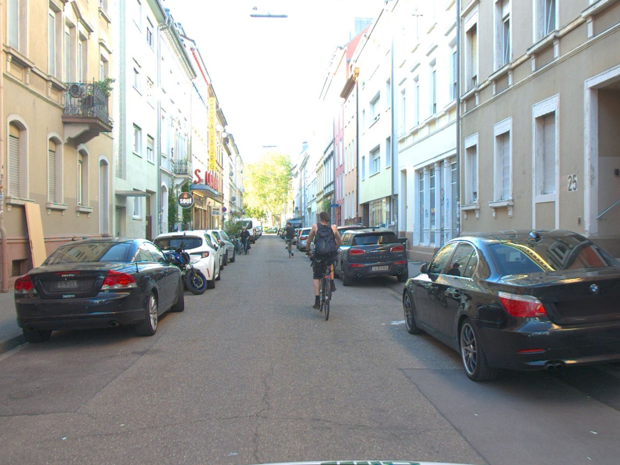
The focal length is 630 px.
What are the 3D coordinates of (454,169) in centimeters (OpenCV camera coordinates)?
(500, -210, 2144)

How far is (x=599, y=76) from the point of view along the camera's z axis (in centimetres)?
1124

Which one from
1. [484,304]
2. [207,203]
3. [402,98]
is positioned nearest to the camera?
[484,304]

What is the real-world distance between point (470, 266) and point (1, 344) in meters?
6.18

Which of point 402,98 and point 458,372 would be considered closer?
point 458,372

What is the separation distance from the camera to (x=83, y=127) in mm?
18377

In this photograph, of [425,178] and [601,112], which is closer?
[601,112]

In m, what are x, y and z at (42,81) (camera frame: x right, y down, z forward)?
(-6.96, -3.75, 16.59)

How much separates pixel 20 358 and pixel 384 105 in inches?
1016

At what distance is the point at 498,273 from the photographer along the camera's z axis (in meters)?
5.89

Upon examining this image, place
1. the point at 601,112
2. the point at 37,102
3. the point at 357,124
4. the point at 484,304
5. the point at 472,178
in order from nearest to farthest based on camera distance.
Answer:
1. the point at 484,304
2. the point at 601,112
3. the point at 37,102
4. the point at 472,178
5. the point at 357,124

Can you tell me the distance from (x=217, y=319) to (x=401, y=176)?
62.9 feet

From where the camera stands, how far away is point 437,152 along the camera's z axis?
2246cm

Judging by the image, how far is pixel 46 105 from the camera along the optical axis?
16828 mm

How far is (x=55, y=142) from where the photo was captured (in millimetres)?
17984

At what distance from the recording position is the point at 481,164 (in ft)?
58.8

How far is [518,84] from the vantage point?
49.3 ft

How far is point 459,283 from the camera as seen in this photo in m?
7.06

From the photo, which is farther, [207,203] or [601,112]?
[207,203]

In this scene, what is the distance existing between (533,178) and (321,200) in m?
58.1

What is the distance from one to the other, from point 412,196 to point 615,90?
590 inches

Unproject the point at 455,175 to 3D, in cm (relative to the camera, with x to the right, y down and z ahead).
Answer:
(506, -189, 2155)

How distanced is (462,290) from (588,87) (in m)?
6.87
